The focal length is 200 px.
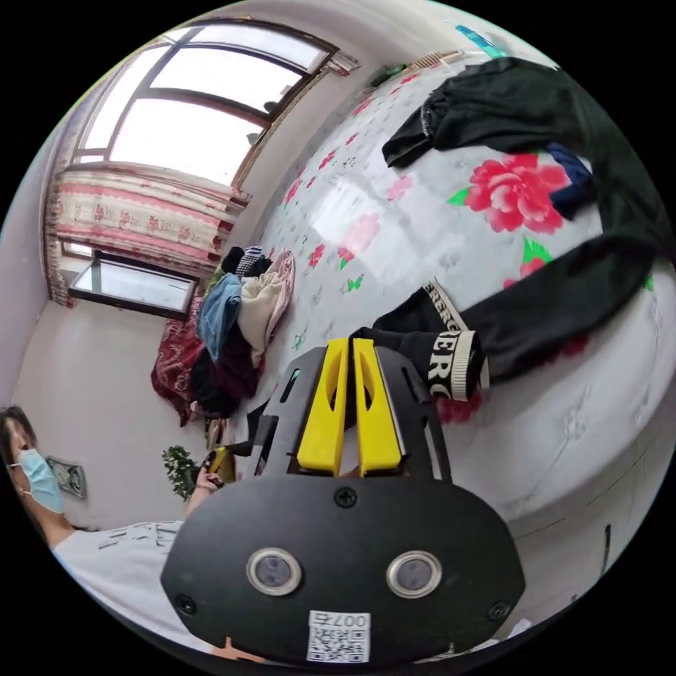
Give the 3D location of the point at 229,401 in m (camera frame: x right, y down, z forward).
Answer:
(-0.680, 0.347, 1.072)

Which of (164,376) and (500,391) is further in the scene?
(164,376)

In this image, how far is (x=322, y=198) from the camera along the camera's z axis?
78.6cm

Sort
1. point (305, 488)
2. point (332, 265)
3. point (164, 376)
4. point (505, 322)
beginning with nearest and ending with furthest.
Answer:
point (305, 488), point (505, 322), point (332, 265), point (164, 376)

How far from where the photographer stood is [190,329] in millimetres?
1803

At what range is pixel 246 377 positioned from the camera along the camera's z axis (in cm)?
89.4

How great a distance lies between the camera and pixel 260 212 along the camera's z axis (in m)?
1.630

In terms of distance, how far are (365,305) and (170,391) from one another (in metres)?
2.306

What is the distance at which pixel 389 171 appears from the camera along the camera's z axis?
0.471 m

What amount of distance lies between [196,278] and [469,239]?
2.835 m

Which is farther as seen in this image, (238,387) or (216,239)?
(216,239)

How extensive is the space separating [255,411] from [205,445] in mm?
1524

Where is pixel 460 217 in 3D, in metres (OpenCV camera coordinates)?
(0.233, -0.245, 0.292)

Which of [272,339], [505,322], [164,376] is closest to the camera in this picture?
[505,322]

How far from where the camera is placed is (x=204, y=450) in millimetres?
1627

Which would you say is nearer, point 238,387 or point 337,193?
point 337,193

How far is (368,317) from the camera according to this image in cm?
43.3

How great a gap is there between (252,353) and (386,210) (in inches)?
31.03

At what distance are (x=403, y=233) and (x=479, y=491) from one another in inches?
20.01

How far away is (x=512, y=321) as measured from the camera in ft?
0.677

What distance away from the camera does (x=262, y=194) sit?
4.890 ft

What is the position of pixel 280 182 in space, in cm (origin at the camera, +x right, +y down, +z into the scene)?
(-56.5, -154.2, 145.2)

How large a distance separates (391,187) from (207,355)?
1.174 m
